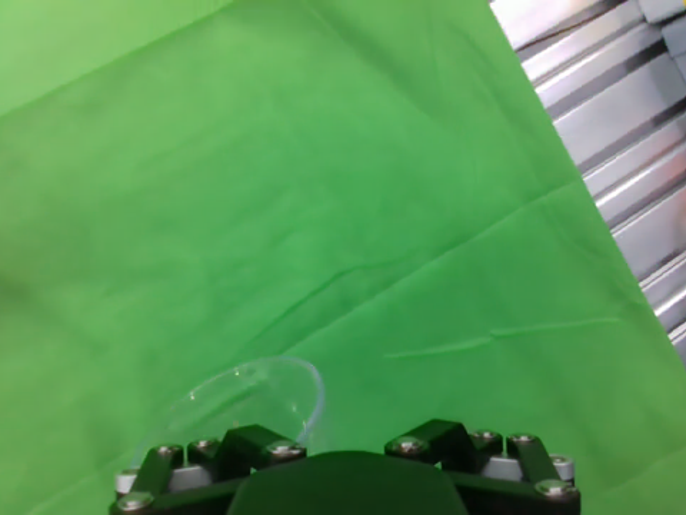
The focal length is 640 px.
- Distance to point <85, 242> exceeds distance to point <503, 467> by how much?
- 0.192 meters.
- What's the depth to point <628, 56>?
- 0.394 meters.
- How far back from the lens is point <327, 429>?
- 0.362 meters.
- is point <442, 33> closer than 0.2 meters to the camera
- No.
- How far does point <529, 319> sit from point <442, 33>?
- 0.174 meters.
